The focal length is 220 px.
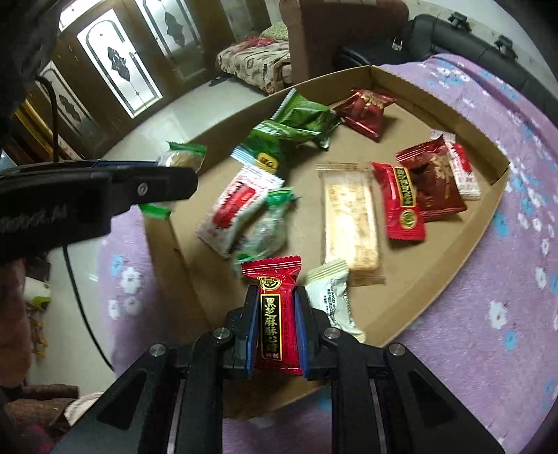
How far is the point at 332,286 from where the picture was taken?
0.114 metres

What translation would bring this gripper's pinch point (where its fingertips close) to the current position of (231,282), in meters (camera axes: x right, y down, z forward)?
(-0.033, -0.005, 0.017)

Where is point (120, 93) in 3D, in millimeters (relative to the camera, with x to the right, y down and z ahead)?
(-1908, -1750, 1657)

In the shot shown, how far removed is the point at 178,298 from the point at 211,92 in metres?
2.588

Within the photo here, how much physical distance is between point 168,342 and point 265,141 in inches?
6.65

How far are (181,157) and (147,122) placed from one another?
2.881 meters

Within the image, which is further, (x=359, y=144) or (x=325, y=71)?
(x=325, y=71)

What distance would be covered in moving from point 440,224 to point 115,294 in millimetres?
289

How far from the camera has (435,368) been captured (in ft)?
0.307

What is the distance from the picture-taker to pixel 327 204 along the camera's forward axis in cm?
14.4

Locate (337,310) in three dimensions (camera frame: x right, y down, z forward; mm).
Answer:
(34, 41, 111)

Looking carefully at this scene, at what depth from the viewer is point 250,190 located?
0.516ft

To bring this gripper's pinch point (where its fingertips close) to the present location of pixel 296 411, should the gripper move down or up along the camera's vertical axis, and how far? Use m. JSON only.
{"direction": "down", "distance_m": 0.074}

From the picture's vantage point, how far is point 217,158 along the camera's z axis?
0.643 ft

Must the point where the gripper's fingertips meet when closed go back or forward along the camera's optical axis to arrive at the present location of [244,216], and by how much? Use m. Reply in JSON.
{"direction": "forward", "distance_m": 0.024}

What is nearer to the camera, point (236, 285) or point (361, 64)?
point (236, 285)

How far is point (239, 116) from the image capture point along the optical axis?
0.177 meters

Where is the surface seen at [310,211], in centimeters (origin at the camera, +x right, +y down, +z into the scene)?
(2.5, -1.8, 15.5)

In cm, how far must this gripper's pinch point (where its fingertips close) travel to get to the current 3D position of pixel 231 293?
3.5

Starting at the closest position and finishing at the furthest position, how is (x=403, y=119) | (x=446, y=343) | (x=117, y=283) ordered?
(x=446, y=343) → (x=117, y=283) → (x=403, y=119)

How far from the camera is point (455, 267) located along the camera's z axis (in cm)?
9.2

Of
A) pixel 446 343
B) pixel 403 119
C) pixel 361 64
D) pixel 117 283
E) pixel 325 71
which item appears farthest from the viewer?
pixel 325 71

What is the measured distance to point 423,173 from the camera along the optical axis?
126 mm

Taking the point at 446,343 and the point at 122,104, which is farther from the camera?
the point at 122,104

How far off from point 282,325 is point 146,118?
3.099 metres

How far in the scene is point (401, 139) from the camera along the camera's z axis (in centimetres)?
16.9

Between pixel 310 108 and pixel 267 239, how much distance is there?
0.124 m
